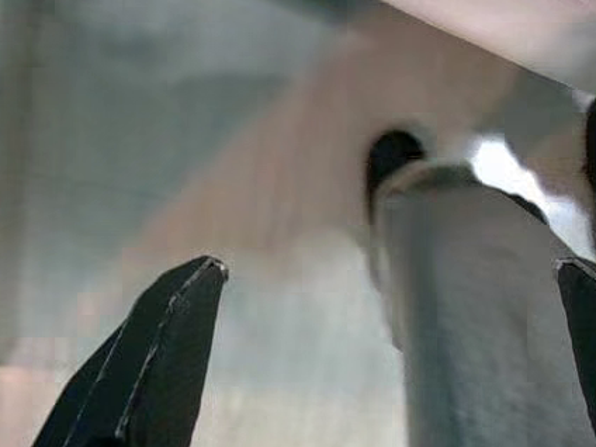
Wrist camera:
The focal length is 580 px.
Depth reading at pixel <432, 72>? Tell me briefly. Pixel <432, 72> lies at roughly 570 millimetres from the camera.
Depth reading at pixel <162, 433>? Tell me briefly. Pixel <162, 433> lies at roughly 83 millimetres from the camera.
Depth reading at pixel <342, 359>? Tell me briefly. Pixel <342, 359> lies at roughly 653 millimetres from the camera.
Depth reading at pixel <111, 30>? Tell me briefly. Pixel <111, 30> lies at roughly 591 millimetres from the camera.
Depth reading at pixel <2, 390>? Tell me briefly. Pixel <2, 390> lies at roughly 689 millimetres from the camera.
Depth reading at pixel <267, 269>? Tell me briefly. Pixel <267, 269> lies at roughly 639 millimetres from the camera.
